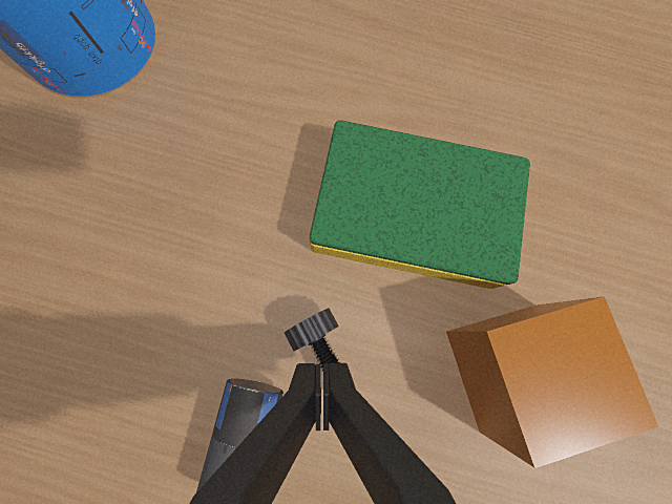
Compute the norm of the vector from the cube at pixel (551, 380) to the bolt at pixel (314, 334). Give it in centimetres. 9.4
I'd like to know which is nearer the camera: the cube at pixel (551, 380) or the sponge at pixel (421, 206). cube
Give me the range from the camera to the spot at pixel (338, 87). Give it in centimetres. 21.9
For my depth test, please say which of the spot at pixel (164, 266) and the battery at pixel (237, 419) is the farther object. spot at pixel (164, 266)
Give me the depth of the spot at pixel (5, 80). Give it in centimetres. 21.3
